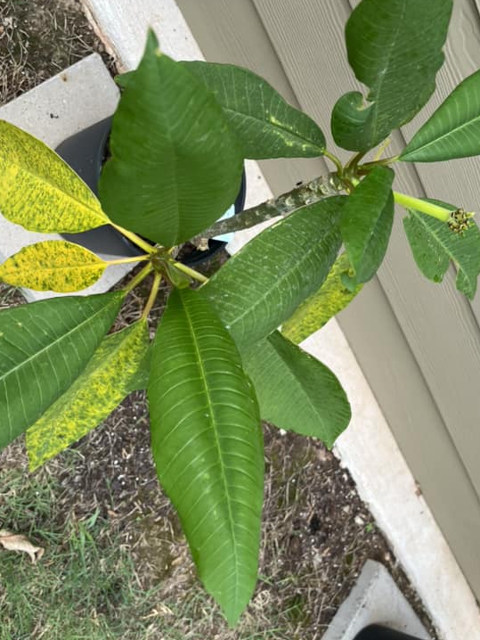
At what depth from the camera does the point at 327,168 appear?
190 cm

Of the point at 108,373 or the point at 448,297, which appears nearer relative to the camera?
the point at 108,373

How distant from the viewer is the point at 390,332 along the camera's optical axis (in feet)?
6.88

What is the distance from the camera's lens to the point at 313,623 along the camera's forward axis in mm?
2250

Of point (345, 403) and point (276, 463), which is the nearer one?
point (345, 403)

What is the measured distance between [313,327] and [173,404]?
671mm

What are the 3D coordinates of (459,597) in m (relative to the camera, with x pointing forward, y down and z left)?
(2.46, 0.96, -0.76)

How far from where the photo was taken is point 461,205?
65.3 inches

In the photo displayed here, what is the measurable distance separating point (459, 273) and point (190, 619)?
145cm

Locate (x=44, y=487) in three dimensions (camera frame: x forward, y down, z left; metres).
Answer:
(1.81, 0.43, 0.51)

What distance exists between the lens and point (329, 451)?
7.47 feet

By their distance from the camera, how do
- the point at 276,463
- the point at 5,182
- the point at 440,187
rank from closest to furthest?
the point at 5,182 → the point at 440,187 → the point at 276,463

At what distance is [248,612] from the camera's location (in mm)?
2137

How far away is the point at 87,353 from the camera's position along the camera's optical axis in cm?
88

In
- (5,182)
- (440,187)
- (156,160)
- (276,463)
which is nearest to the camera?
(156,160)

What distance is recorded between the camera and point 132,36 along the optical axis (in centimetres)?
185

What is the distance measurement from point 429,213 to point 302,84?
3.28 ft

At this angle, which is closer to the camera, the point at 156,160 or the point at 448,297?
the point at 156,160

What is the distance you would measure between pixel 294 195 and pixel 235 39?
1036mm

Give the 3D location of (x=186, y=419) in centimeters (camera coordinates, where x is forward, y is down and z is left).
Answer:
(73, 10, 6)

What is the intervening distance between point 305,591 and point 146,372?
136 cm

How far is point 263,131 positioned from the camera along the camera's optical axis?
967 mm

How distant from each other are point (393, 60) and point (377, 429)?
1722 mm
